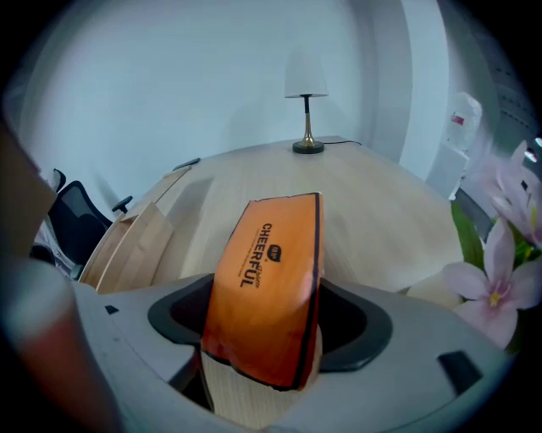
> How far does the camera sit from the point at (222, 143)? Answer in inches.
approx. 24.7 in
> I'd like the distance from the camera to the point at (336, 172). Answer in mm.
approx. 333 mm
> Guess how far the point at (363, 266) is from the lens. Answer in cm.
approx. 14.1 cm
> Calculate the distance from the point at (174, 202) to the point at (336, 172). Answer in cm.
approx. 45.4 cm
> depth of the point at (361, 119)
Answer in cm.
approx. 58.4 cm
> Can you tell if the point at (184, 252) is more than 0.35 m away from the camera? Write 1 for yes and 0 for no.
0
